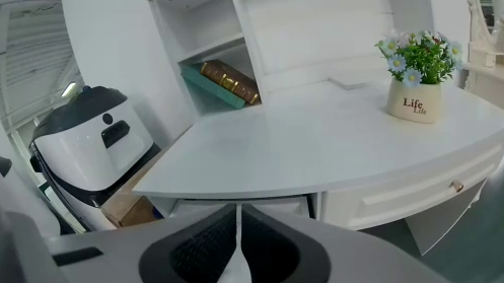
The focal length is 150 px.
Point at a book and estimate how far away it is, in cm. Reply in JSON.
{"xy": [227, 77], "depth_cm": 49.6}
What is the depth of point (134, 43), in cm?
72.5
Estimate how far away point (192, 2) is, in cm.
51.9
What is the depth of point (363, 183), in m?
0.176
